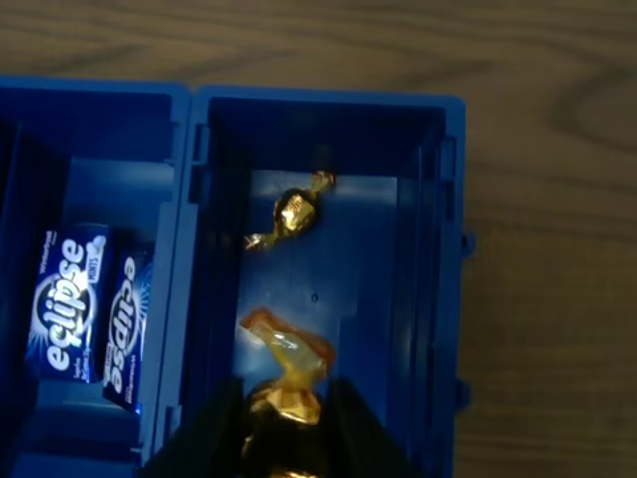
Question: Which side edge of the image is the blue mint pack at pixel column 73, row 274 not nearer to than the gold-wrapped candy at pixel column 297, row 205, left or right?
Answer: Right

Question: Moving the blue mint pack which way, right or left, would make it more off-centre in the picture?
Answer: Left

